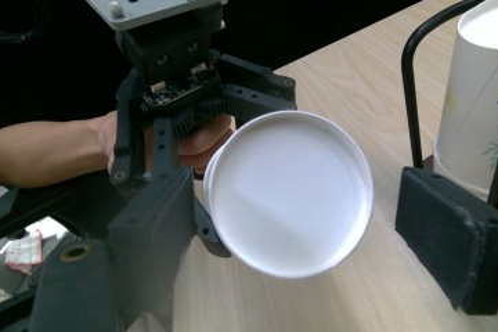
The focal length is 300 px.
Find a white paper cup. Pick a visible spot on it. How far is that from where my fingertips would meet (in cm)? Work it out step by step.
Where the fingertips would meet: at (293, 183), depth: about 11.2 cm
White paper cup: at (288, 186), depth: about 9.8 cm
Ahead = object depth - fingertip depth = 9.8 - 11.2 = -1.4 cm
Right of the fingertips: about -0.3 cm
Down from the fingertips: about 0.0 cm
Straight-line distance = sqrt(ahead^2 + right^2 + down^2) = sqrt((-1.4)^2 + (-0.3)^2 + 0.0^2) = 1.4 cm
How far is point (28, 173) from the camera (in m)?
0.354
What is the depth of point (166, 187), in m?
0.083
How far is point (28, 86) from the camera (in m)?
0.836
